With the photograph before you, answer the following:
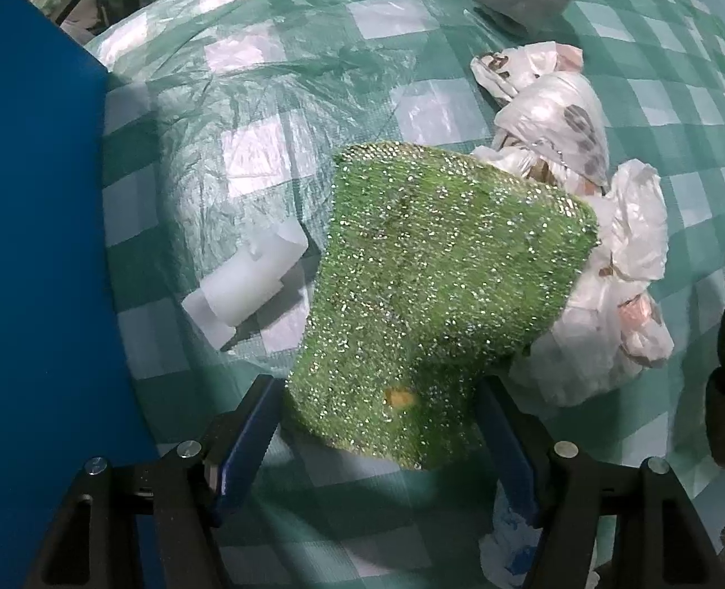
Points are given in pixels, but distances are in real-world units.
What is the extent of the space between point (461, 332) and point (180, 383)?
11.2 centimetres

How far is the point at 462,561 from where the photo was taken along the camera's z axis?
0.412ft

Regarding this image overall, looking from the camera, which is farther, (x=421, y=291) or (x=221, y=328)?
(x=221, y=328)

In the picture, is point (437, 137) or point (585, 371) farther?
point (437, 137)

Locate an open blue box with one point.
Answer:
(11, 246)

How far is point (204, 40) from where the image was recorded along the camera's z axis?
12.4cm

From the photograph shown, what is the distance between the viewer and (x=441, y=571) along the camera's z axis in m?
0.13

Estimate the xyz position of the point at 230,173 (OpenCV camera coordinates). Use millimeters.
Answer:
(-53, -48, 126)

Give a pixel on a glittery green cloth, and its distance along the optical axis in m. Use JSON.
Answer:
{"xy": [433, 293], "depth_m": 0.095}

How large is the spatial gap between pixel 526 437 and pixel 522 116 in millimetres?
92

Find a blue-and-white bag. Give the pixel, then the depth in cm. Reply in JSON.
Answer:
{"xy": [512, 545], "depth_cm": 8.9}

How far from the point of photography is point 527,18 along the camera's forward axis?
0.10 m

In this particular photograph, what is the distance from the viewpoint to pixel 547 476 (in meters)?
0.06

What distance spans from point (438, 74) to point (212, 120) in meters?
0.10

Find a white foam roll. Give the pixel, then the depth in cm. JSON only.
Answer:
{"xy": [247, 286], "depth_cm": 11.2}

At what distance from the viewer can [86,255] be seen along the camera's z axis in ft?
0.37

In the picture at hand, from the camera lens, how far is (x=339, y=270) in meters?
0.11

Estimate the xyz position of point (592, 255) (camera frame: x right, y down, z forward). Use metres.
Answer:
(0.067, -0.011, 0.084)

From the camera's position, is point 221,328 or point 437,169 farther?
point 221,328

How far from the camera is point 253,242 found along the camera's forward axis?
11.7 cm

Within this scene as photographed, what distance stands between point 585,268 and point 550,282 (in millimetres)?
16
